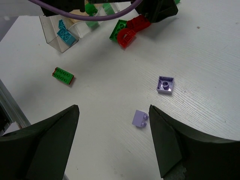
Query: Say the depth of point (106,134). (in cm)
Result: 35.5 centimeters
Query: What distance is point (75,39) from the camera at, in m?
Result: 0.471 meters
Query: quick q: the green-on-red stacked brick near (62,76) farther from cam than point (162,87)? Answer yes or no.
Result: Yes
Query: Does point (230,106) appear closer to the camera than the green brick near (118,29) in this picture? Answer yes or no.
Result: Yes
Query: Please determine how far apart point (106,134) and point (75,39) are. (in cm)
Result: 31.4 centimeters
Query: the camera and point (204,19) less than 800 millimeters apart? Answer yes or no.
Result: Yes
